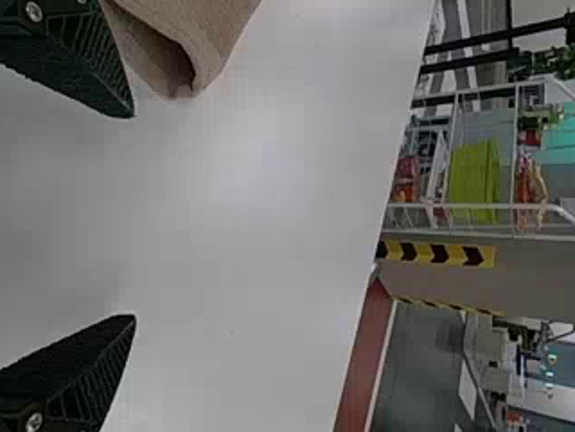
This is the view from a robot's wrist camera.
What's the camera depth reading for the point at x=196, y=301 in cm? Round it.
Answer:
Approximately 31 cm
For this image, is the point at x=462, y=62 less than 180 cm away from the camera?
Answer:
No
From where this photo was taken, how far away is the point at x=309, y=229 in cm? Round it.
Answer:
Approximately 46 cm
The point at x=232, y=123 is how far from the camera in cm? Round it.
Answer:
Approximately 34 cm
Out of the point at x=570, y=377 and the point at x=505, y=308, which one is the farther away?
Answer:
The point at x=570, y=377
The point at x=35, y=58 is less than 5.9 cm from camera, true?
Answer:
No
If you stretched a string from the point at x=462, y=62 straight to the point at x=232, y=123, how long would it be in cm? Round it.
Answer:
Approximately 259 cm
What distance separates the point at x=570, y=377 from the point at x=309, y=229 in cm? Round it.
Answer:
Approximately 1123 cm
